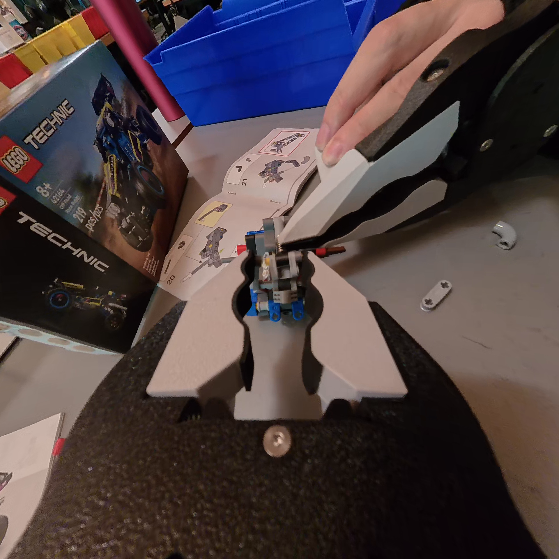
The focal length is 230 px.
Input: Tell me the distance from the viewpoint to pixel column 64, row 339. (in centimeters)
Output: 15.8
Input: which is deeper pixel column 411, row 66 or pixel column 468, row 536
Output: pixel column 411, row 66
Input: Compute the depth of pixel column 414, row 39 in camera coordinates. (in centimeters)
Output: 11.2
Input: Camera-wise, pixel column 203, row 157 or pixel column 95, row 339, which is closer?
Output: pixel column 95, row 339
